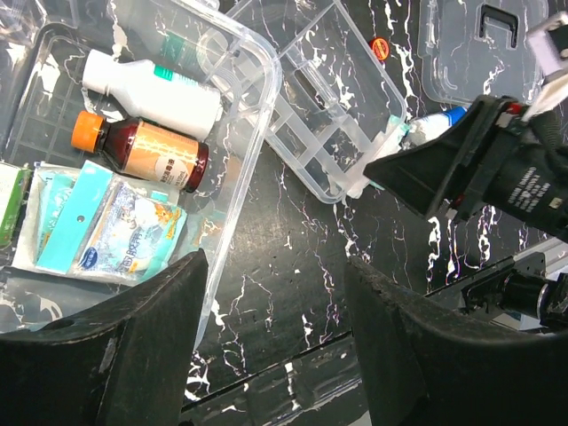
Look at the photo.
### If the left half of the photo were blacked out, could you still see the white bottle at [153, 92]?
no

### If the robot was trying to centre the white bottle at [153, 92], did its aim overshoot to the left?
no

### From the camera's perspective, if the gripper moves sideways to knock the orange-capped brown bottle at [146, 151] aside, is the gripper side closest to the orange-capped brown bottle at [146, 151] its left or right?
left

